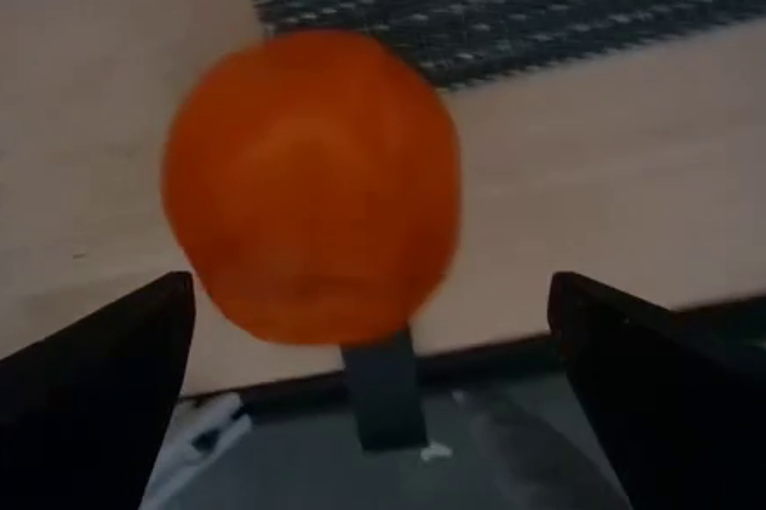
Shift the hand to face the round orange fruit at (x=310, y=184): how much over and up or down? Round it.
Left by 0.01 meters; up by 0.02 meters.
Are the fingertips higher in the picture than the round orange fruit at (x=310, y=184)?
No.
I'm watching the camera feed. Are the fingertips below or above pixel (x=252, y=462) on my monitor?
Above.
